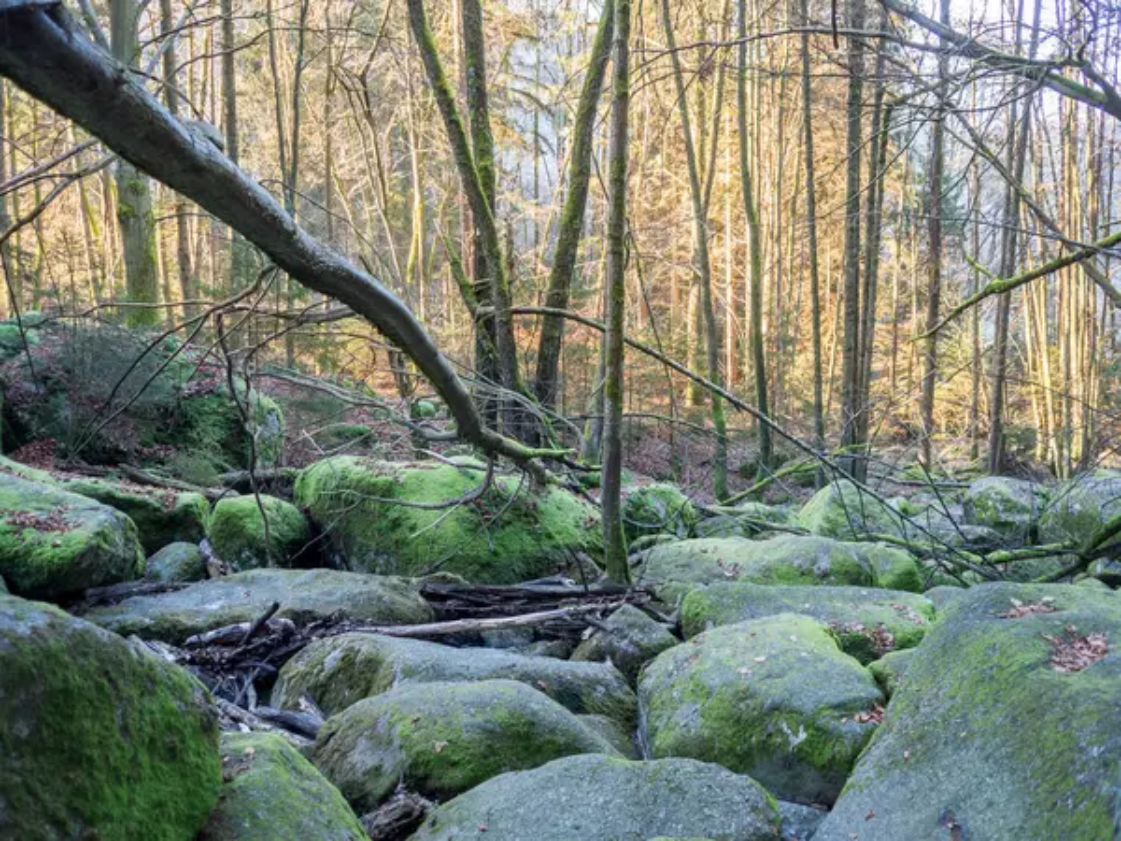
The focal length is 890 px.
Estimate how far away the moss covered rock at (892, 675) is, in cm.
372.5
